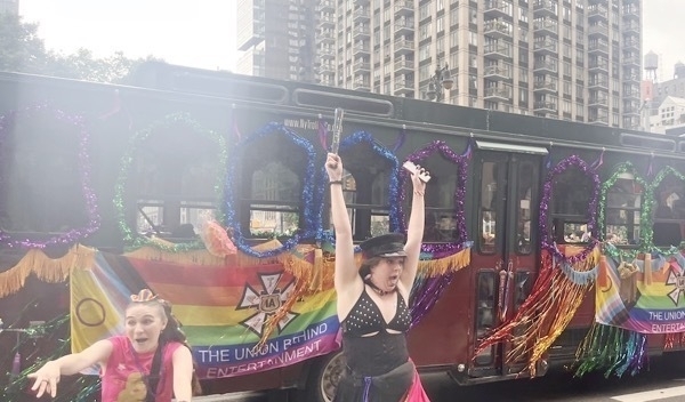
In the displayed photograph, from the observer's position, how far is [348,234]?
12.5 ft

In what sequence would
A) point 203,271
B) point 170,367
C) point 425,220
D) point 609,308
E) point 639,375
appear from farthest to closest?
point 639,375, point 609,308, point 425,220, point 203,271, point 170,367

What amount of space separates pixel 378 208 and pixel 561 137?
2517 mm

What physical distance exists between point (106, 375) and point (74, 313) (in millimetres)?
621

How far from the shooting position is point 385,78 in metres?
77.6

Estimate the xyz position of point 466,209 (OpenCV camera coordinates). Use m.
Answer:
(1.21, 0.08, 5.89)

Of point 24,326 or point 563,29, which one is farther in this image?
point 563,29

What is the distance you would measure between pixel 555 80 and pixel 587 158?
69.4 metres

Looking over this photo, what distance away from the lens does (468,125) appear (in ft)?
20.0

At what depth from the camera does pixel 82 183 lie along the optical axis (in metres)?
4.27

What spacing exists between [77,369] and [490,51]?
66.2 metres

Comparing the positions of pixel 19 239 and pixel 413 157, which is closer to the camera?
pixel 19 239

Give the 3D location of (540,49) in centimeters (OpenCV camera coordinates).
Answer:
(2283, -1744, 6975)

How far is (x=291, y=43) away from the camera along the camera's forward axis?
79.3 meters

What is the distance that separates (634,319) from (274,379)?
14.1 ft

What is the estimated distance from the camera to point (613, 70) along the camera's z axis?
260 ft

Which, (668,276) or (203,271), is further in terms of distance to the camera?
(668,276)

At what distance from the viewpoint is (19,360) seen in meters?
4.13

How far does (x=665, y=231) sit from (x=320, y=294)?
180 inches

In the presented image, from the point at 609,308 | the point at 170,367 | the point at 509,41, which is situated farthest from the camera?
the point at 509,41

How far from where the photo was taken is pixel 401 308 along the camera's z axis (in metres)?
3.76

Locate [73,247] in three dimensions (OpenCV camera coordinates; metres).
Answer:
(-1.88, 0.32, 4.23)

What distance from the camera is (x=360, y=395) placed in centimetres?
360
